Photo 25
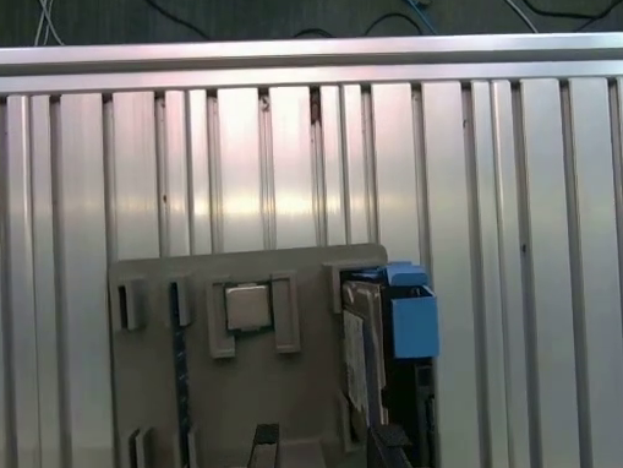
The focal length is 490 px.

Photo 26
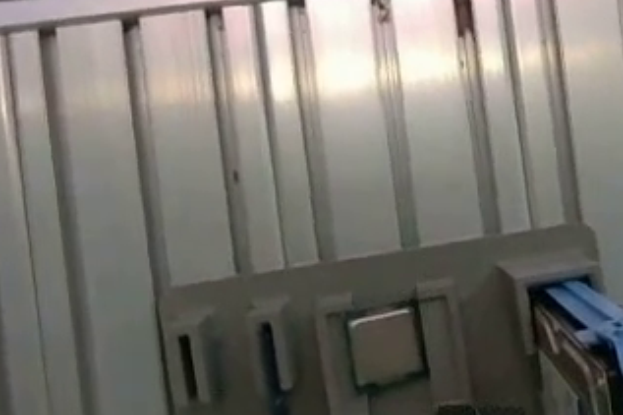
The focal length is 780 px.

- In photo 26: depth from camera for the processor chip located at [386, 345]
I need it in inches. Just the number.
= 14.0
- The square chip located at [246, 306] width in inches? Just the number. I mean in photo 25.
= 1.2
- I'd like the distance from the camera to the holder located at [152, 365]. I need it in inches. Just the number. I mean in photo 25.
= 14.1
